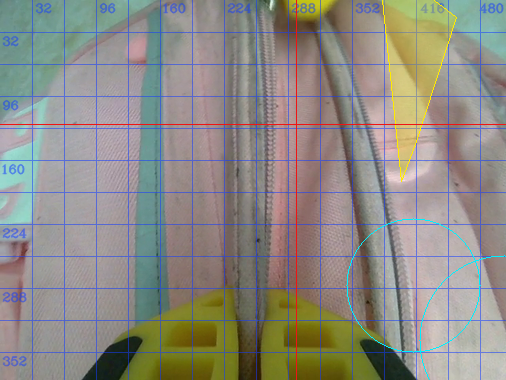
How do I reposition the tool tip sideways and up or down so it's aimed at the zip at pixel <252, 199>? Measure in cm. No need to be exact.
0 centimetres to the right; 3 centimetres up
